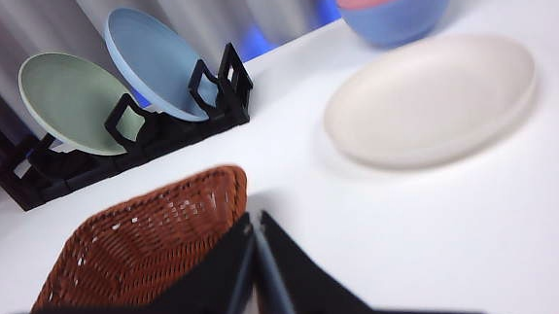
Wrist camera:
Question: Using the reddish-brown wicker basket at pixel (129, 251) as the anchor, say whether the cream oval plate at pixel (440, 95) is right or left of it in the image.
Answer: right

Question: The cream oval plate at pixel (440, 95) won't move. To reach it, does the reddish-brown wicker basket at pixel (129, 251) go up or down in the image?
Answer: up

